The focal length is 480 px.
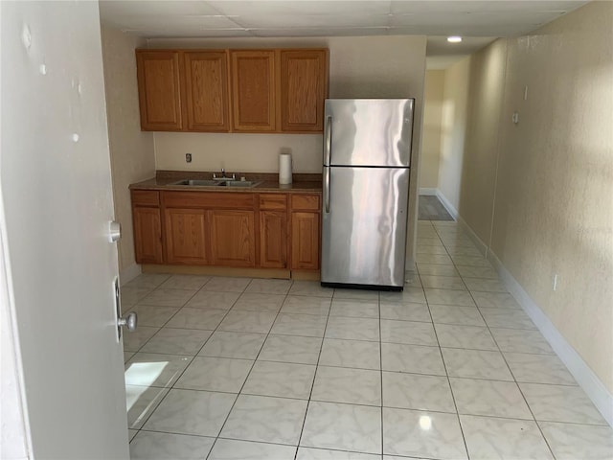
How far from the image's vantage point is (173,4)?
3.09 m

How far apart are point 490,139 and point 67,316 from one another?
196 inches

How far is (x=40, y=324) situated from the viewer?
968mm

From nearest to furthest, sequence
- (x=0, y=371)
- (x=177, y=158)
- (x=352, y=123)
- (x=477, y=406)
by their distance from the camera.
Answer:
(x=0, y=371) < (x=477, y=406) < (x=352, y=123) < (x=177, y=158)

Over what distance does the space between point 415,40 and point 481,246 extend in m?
2.40

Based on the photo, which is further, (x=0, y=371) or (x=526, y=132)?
(x=526, y=132)

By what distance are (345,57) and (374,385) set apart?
3016 millimetres

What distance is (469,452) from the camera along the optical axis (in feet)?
7.22

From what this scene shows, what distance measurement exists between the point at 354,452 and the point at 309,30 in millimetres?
3242

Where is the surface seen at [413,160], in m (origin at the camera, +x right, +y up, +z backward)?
(1.03, 0.67, -4.65)

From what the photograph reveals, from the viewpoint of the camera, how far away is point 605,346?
251 cm

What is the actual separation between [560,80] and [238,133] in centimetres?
282

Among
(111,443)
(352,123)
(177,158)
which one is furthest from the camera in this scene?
(177,158)

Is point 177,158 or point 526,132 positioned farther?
point 177,158

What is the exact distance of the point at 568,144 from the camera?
122 inches

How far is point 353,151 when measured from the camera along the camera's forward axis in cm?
398

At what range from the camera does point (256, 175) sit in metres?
4.89

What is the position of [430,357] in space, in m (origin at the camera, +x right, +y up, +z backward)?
(0.79, -0.82, -3.09)

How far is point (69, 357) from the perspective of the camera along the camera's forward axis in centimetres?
112

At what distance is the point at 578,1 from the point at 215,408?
3158 millimetres

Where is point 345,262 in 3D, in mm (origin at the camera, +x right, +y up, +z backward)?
(339, -280, -4219)

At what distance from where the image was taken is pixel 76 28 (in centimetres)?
117

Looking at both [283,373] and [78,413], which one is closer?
[78,413]
